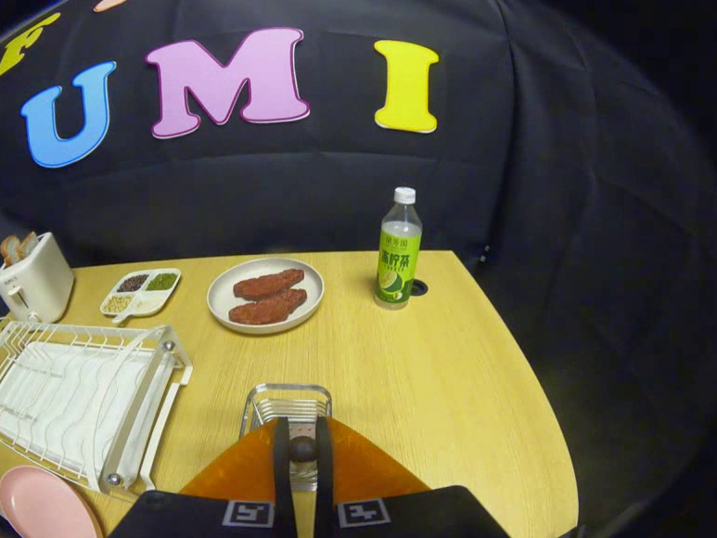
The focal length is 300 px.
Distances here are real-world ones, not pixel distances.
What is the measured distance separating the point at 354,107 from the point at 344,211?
0.286 m

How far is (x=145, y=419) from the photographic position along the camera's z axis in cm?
24.8

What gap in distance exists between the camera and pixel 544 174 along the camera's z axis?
2.129ft

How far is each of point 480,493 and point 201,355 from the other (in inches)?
16.37

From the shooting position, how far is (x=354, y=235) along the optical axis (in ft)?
2.470

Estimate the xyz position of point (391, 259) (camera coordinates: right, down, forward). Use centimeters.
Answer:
(5.0, -1.7, 45.1)

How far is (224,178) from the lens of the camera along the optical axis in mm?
603

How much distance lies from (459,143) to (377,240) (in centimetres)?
36.9

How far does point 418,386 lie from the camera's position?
1.163ft

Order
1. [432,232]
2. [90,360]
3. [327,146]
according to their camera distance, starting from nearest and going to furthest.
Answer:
[90,360] < [327,146] < [432,232]

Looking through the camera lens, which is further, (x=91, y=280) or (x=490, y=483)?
(x=91, y=280)

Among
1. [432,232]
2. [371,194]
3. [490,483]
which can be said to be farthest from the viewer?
[432,232]

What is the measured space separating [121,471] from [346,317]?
40.7 cm

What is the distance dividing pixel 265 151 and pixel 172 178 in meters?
0.225

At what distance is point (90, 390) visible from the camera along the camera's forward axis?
25.6 centimetres

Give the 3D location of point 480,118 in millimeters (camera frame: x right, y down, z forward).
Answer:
(333, -450, 651)

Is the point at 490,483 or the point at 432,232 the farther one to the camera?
the point at 432,232

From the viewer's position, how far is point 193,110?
499mm

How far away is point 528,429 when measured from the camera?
283mm

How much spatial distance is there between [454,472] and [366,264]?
0.468m

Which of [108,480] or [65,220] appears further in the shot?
[65,220]

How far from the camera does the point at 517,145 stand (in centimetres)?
69.4

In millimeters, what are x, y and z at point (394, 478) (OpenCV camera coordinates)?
(16, 80, 80)
